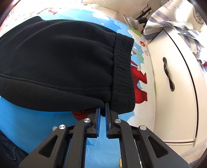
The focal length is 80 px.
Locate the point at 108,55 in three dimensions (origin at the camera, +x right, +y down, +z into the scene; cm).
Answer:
(0.8, -5.6, 14.2)

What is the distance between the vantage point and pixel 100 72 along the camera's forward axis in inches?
5.10

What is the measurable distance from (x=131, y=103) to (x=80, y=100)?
8.8cm

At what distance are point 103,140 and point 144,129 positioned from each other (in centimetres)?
9.9

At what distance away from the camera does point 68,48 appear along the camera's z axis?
4.53 inches

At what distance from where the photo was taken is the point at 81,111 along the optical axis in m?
0.132

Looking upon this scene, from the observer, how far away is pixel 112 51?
0.498 ft

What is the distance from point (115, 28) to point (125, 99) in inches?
11.85

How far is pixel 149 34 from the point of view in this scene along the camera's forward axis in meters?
0.276

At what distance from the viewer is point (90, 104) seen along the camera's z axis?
10.5 centimetres

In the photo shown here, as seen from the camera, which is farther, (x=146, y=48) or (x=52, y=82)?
(x=146, y=48)

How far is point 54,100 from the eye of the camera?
88 millimetres

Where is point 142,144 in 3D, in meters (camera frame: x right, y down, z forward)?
(0.032, 0.049, 0.048)

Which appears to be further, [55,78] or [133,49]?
[133,49]

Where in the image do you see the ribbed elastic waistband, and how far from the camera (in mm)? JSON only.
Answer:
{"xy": [123, 67], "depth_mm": 149}

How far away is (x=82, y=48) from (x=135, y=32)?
37.5 centimetres

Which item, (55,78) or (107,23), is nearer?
(55,78)

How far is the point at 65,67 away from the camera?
0.364ft
